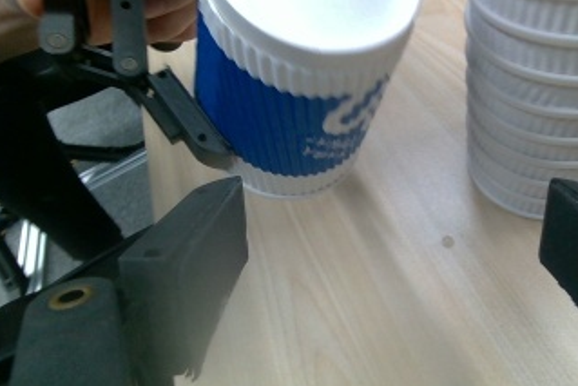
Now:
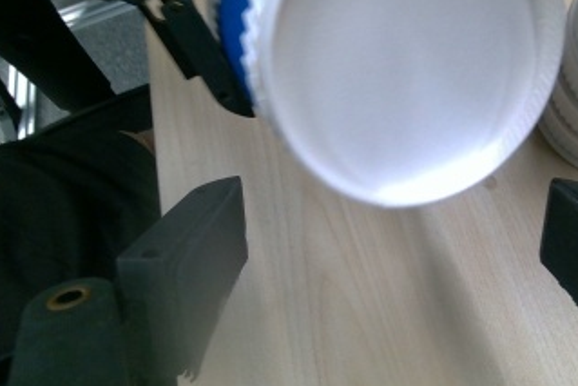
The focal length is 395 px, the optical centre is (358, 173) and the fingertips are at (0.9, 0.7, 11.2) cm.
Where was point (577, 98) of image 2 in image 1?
[493, 136]
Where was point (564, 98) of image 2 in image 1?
[484, 137]
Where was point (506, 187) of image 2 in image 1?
[461, 243]
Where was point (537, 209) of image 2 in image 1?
[492, 256]
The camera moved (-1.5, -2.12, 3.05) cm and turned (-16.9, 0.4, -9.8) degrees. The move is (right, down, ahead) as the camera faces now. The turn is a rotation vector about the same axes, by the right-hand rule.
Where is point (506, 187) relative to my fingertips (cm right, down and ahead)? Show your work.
Match in image 1: (461, 243)
Lens distortion: small
Without the rotation = (461, 243) rotated by (16.9, -0.4, 9.8) degrees = (453, 142)
Disparity in x = 453 - 506 = -53 px
Pixels from centre = 453 - 358 = 95 px
Depth = (focal length × move right - pixels from centre × move ahead) / disparity = (395 × (-1.5) - 95 × 3.05) / (-53) = (-592.5 - 289.75) / (-53) = -882.25 / (-53) = 16.6 cm
Right of the camera = (x - centre x) × depth / focal length = (506 - 358) × 16.6 / 395 = 6.2 cm
Down from the camera = (y - centre y) × depth / focal length = (187 - 173) × 16.6 / 395 = 0.6 cm
Offset = (right, down, depth) - fingertips = (6.2, 0.6, 16.6) - (0.9, 0.7, 11.2) = (5.3, -0.1, 5.4) cm
Would the fingertips close on that exact spot? no
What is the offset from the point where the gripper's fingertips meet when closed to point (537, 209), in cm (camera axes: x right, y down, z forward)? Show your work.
Match in image 1: (492, 256)
Lens distortion: small
Without the rotation = (492, 256) rotated by (16.9, -0.4, 9.8) degrees = (480, 159)
Disparity in x = 480 - 537 = -57 px
Pixels from centre = 480 - 358 = 122 px
Depth = (focal length × move right - pixels from centre × move ahead) / disparity = (395 × (-1.5) - 122 × 3.05) / (-57) = (-592.5 - 372.1) / (-57) = -964.6 / (-57) = 16.9 cm
Right of the camera = (x - centre x) × depth / focal length = (537 - 358) × 16.9 / 395 = 7.7 cm
Down from the camera = (y - centre y) × depth / focal length = (209 - 173) × 16.9 / 395 = 1.5 cm
Offset = (right, down, depth) - fingertips = (7.7, 1.5, 16.9) - (0.9, 0.7, 11.2) = (6.8, 0.8, 5.7) cm
Would the fingertips close on that exact spot? no
